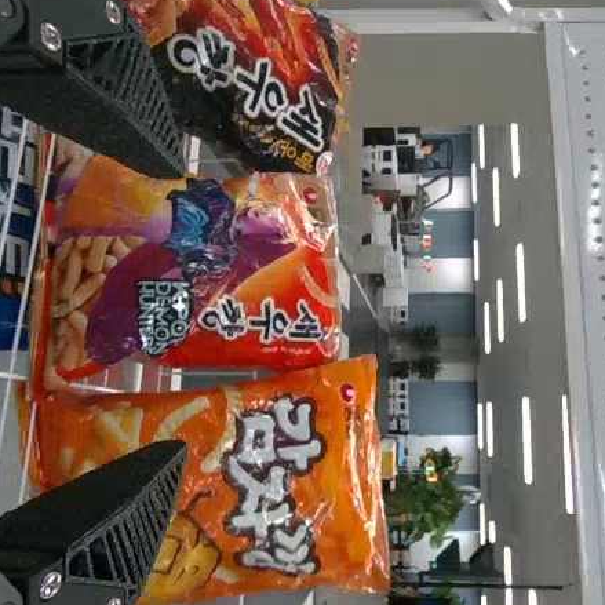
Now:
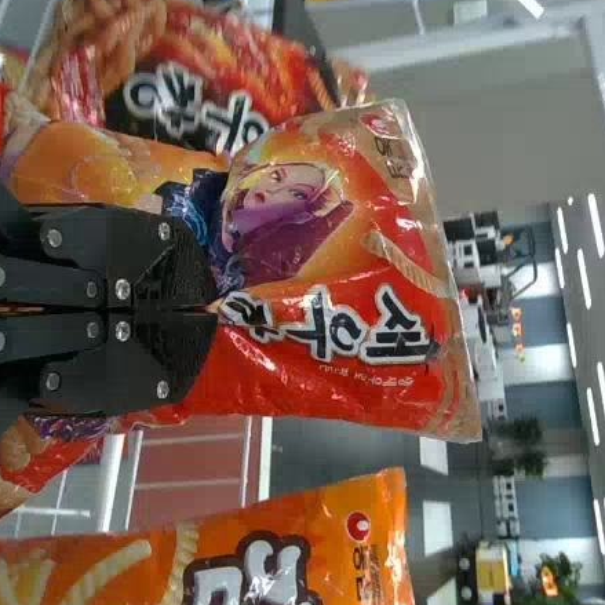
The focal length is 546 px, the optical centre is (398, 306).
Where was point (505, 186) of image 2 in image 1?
[437, 105]
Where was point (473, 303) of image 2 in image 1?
[387, 211]
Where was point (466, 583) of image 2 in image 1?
hidden
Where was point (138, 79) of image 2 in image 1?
[180, 37]
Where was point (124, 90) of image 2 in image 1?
[168, 46]
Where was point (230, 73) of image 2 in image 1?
[256, 38]
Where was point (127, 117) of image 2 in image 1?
[170, 71]
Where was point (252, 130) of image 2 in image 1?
[272, 92]
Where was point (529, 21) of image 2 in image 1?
[501, 17]
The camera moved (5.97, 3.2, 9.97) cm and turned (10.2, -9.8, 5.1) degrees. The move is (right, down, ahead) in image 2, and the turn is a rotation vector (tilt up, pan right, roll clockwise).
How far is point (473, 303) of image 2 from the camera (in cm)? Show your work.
Match in image 1: (387, 211)
Lens distortion: small
Corrected for the turn = (387, 211) rotated by (-10.2, 9.8, -5.1) degrees = (477, 306)
Shift in x = 477 - 473 = 4 px, too small to triangulate
Depth by eye ≈ 683.4 cm
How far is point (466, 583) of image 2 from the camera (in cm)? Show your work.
Match in image 1: hidden, so can't triangulate
Depth by eye ≈ 617.5 cm
